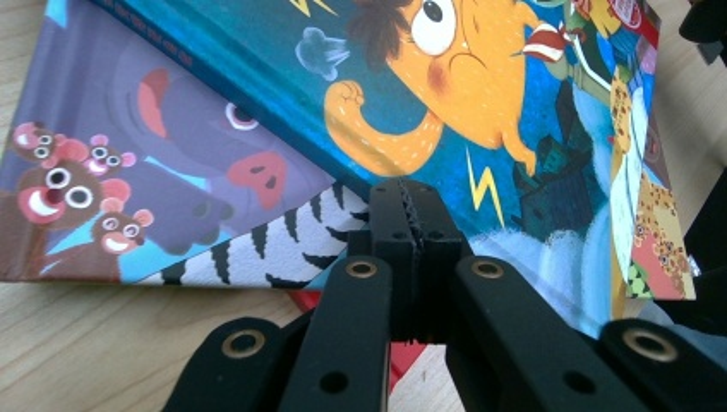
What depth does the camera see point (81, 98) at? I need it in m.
It's about 0.084 metres away.
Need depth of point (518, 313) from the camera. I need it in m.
Estimated at 0.060 metres.
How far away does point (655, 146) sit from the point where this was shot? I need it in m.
0.199 metres from the camera.
